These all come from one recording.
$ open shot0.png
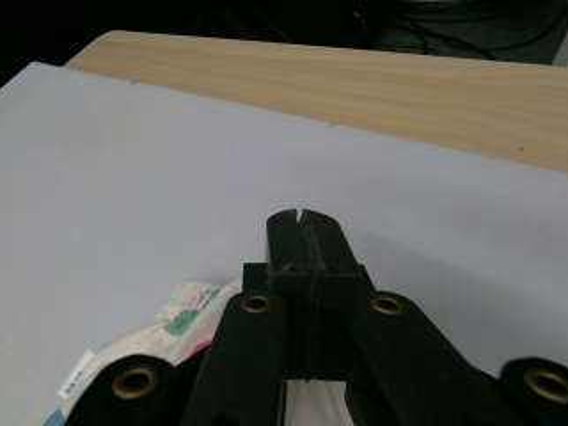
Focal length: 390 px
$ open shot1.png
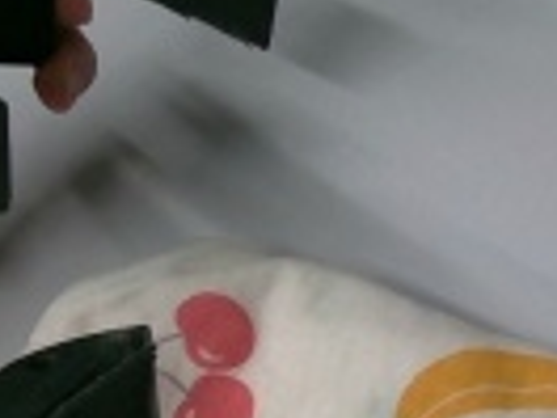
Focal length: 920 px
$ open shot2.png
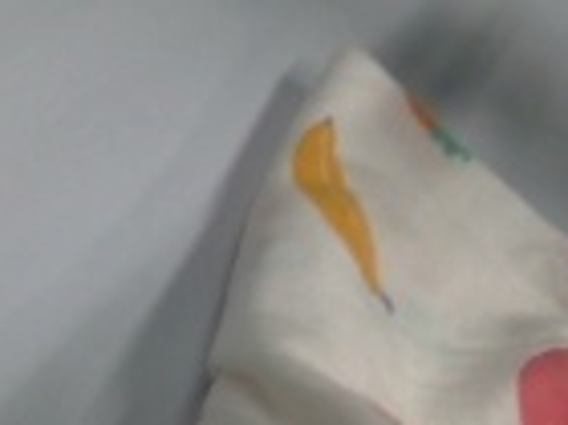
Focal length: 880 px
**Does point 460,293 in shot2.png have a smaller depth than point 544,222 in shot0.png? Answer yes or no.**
No.

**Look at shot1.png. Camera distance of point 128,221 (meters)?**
0.282m.

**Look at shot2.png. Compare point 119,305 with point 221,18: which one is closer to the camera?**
Point 119,305.

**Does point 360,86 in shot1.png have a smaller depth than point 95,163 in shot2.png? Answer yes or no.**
No.

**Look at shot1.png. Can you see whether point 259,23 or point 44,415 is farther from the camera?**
Point 259,23.

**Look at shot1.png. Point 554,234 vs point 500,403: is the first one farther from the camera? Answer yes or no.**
Yes.

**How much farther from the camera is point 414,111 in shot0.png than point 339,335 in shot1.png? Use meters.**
0.067m.

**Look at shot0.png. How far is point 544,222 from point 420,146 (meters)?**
0.065m.

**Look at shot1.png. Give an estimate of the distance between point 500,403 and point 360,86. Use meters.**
0.128m.

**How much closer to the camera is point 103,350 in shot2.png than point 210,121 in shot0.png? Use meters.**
0.113m.

